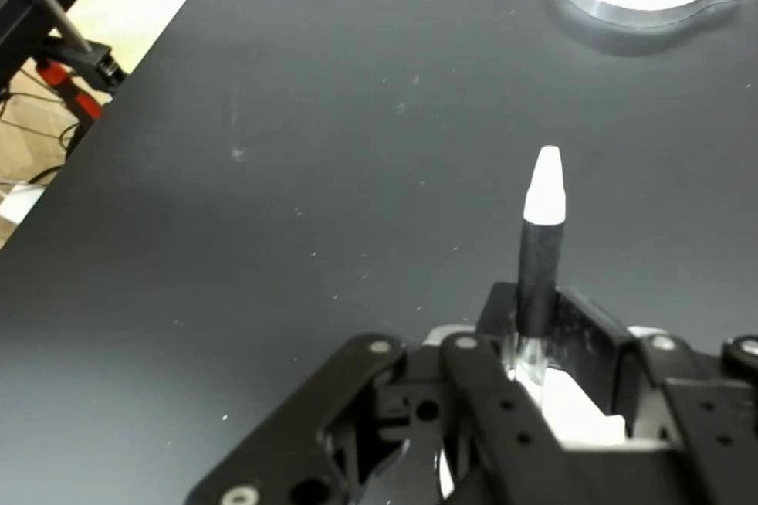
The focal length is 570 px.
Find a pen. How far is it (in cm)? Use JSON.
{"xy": [546, 190], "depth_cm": 15.2}
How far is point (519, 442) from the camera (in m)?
0.088
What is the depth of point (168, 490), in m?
0.335
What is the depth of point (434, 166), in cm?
41.6
